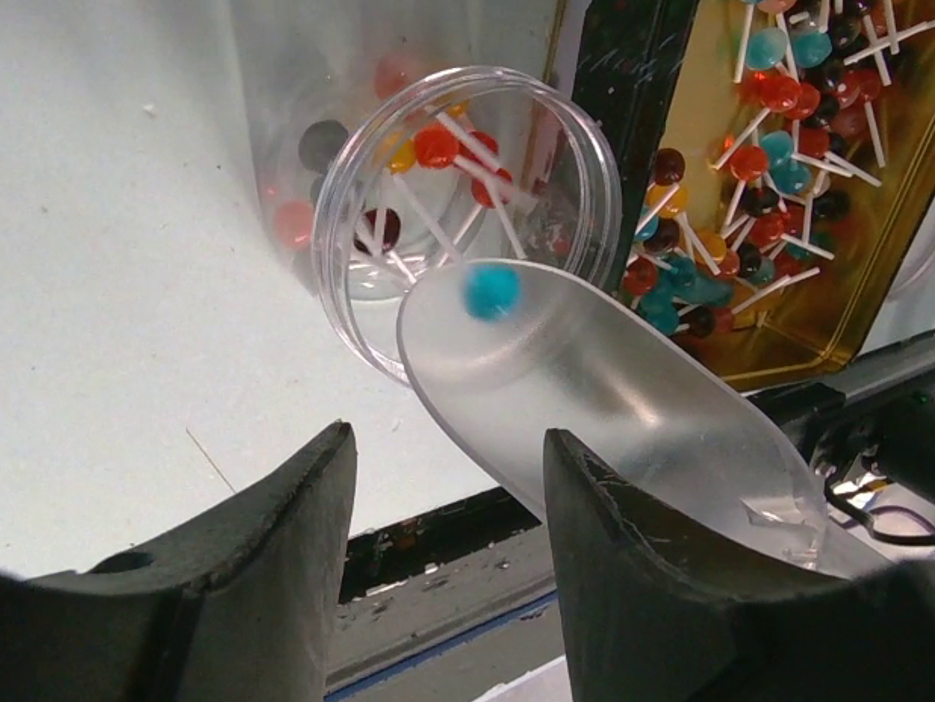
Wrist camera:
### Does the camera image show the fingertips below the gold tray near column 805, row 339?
yes

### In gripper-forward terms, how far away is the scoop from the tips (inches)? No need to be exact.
1

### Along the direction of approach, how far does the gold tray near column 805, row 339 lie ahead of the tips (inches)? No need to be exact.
5

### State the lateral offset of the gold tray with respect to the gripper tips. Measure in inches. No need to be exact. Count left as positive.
-7

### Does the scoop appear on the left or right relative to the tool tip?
right

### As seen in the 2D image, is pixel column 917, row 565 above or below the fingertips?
below

